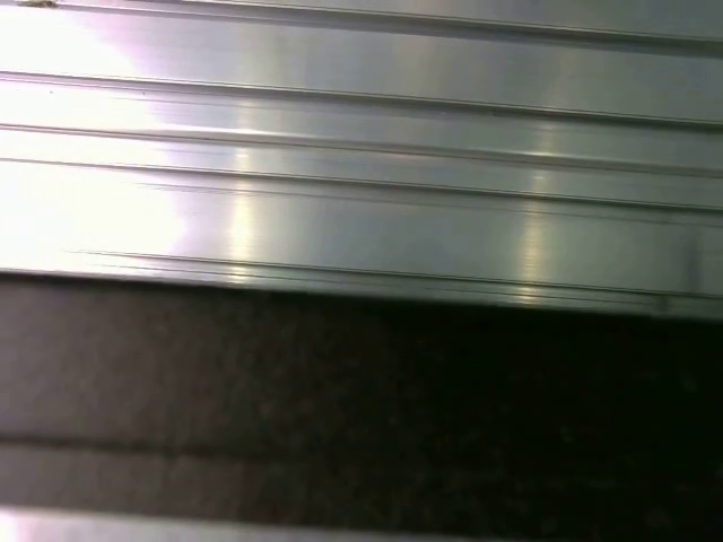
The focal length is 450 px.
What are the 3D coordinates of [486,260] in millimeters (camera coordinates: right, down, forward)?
(59, -8, 213)

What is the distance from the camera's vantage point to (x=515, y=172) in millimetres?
203

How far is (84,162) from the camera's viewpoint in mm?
203

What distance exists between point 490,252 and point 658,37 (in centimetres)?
12.2

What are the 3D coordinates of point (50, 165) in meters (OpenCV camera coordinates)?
(-0.143, -0.051, 0.203)

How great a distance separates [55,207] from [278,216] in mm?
105

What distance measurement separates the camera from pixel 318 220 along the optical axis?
0.21 m

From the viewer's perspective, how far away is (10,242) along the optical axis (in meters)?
0.21

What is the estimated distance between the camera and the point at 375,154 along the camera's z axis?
0.20m

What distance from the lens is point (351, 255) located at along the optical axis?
21.5cm

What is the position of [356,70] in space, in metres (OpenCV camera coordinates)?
(-0.002, -0.093, 0.199)

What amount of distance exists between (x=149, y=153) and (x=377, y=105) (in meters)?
0.11

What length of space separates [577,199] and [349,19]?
132 mm

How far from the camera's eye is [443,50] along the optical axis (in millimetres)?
200

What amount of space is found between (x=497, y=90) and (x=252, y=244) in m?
0.13

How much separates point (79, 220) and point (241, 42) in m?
0.11

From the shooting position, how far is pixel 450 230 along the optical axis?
0.687 feet

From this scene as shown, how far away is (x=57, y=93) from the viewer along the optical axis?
0.660 ft
